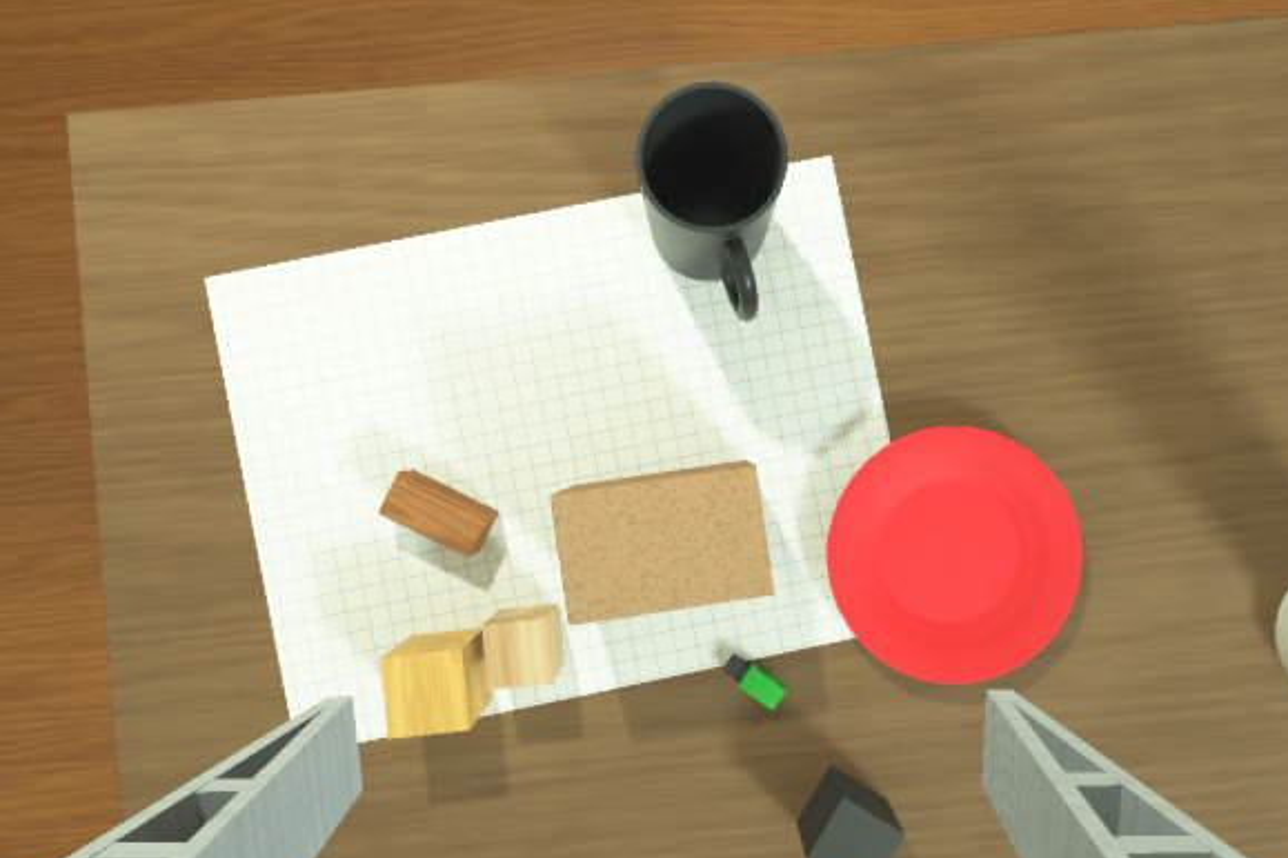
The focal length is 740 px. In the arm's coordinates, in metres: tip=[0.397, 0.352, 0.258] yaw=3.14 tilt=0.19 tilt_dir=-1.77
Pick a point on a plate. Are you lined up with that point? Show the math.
Plate: at (953, 554)
Where the gripper would land: (688, 528)
Gap right in the picture: about 0.162 m
Gap up in the picture: about -0.028 m
Picture right, in the arm's axes = (cos(yaw), sin(yaw)) = (cos(3.14), sin(3.14)) = (-1.000, 0.002)
Picture up, in the arm's axes = (-sin(yaw), cos(yaw)) = (-0.002, -1.000)
Move = gap right * picture right + gap up * picture up = 0.162 * (-1.000, 0.002) + (-0.028) * (-0.002, -1.000) = (-0.162, 0.028) m
Goal = tip + move = (0.397, 0.352) + (-0.162, 0.028) = (0.235, 0.380) m
Distance to move = sqrt((-0.162)^2 + 0.028^2) = 0.164 m
Lined up (within 0.02 m)? 0.164 >= 0.02, so no
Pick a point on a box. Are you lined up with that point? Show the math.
Box: at (661, 543)
Where the gripper would land: (688, 528)
Gap right in the picture: about -0.014 m
Gap up in the picture: about -0.007 m
Picture right, in the arm's axes = (cos(yaw), sin(yaw)) = (cos(3.14), sin(3.14)) = (-1.000, 0.002)
Picture up, in the arm's axes = (-sin(yaw), cos(yaw)) = (-0.002, -1.000)
Move = gap right * picture right + gap up * picture up = -0.014 * (-1.000, 0.002) + (-0.007) * (-0.002, -1.000) = (0.014, 0.007) m
Goal = tip + move = (0.397, 0.352) + (0.014, 0.007) = (0.411, 0.359) m
Distance to move = sqrt(0.014^2 + 0.007^2) = 0.016 m
Lined up (within 0.02 m)? 0.016 < 0.02, so yes
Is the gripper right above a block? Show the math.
Block: at (523, 647)
Where the gripper would land: (688, 528)
Gap right in the picture: about -0.094 m
Gap up in the picture: about -0.070 m
Picture right, in the arm's axes = (cos(yaw), sin(yaw)) = (cos(3.14), sin(3.14)) = (-1.000, 0.002)
Picture up, in the arm's axes = (-sin(yaw), cos(yaw)) = (-0.002, -1.000)
Move = gap right * picture right + gap up * picture up = -0.094 * (-1.000, 0.002) + (-0.070) * (-0.002, -1.000) = (0.094, 0.070) m
Goal = tip + move = (0.397, 0.352) + (0.094, 0.070) = (0.491, 0.422) m
Distance to move = sqrt(0.094^2 + 0.070^2) = 0.117 m
Lined up (within 0.02 m)? 0.117 >= 0.02, so no
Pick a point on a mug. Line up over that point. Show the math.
Mug: at (712, 183)
Where the gripper would land: (688, 528)
Gap right in the picture: about 0.017 m
Gap up in the picture: about 0.204 m
Picture right, in the arm's axes = (cos(yaw), sin(yaw)) = (cos(3.14), sin(3.14)) = (-1.000, 0.002)
Picture up, in the arm's axes = (-sin(yaw), cos(yaw)) = (-0.002, -1.000)
Move = gap right * picture right + gap up * picture up = 0.017 * (-1.000, 0.002) + 0.204 * (-0.002, -1.000) = (-0.017, -0.204) m
Goal = tip + move = (0.397, 0.352) + (-0.017, -0.204) = (0.380, 0.148) m
Distance to move = sqrt((-0.017)^2 + (-0.204)^2) = 0.205 m
Lined up already (within 0.02 m)? 0.205 >= 0.02, so no
